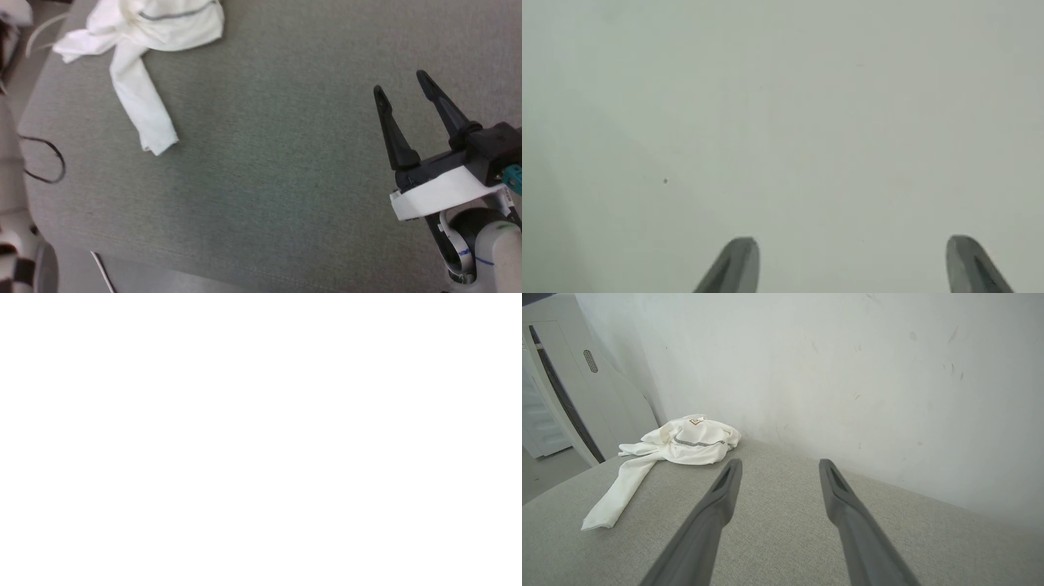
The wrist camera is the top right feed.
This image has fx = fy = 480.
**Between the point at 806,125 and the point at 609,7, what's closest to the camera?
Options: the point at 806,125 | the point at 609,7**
the point at 806,125

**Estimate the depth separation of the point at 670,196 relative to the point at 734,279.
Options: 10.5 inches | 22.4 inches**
22.4 inches

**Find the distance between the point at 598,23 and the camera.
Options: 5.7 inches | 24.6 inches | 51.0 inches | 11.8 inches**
24.6 inches

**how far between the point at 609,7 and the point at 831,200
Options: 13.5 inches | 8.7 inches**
13.5 inches

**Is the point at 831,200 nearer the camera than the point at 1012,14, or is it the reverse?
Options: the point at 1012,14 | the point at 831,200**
the point at 1012,14

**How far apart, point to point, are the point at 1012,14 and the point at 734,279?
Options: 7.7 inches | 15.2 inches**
15.2 inches

